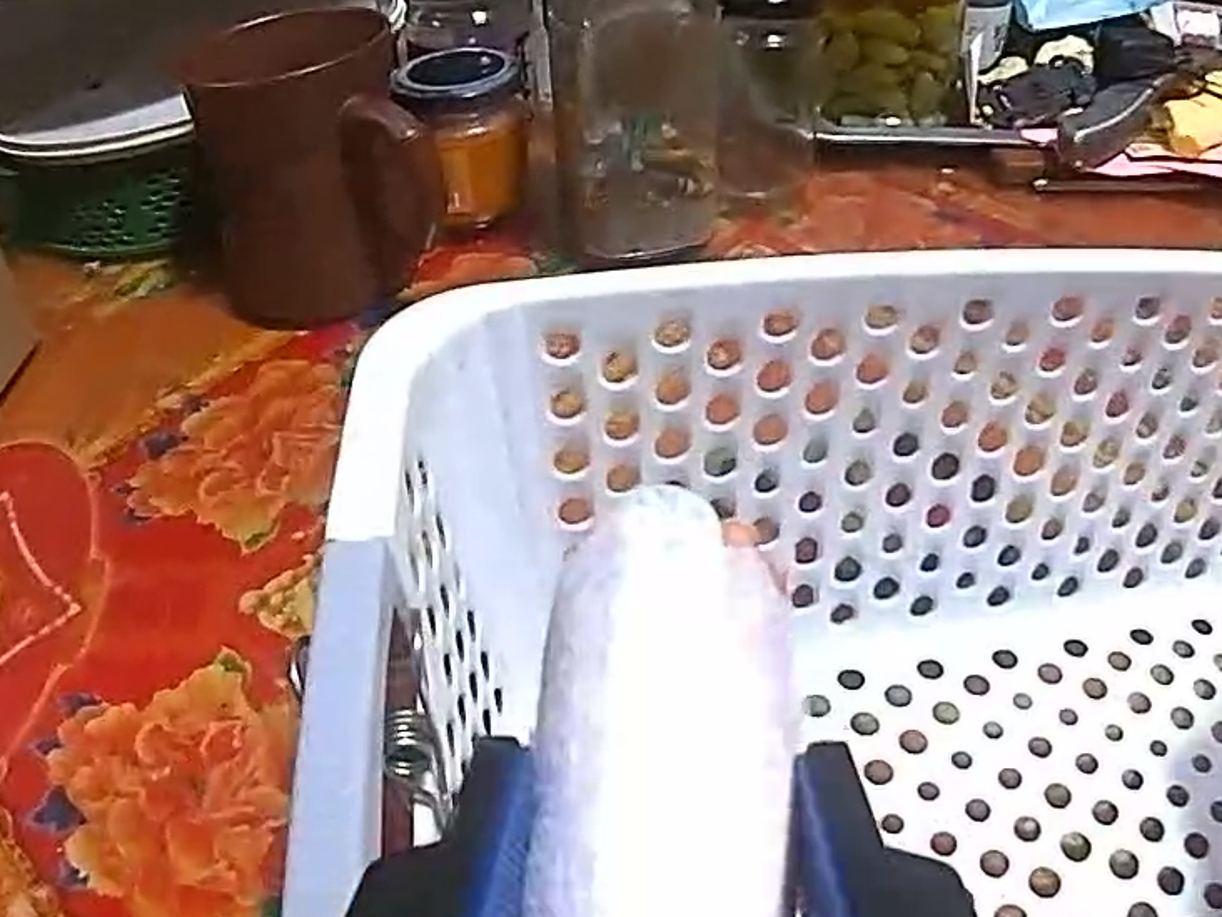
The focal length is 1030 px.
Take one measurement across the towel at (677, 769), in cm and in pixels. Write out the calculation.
True size ≈ 3.0 cm
Endpoints: (536, 760), (790, 777)
Size in the image = √((790 − 536)² + (777 − 760)²) = 255 px
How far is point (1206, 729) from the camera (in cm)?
25.3
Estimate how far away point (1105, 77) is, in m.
0.50
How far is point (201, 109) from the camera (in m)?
0.33
